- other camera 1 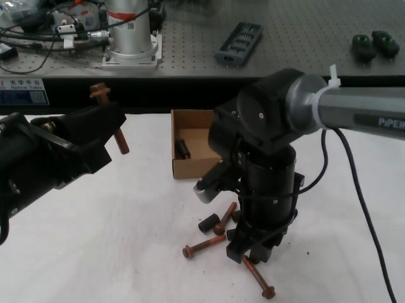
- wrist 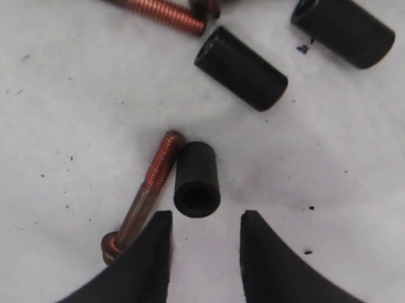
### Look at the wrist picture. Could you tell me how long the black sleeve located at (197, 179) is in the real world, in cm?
About 3 cm

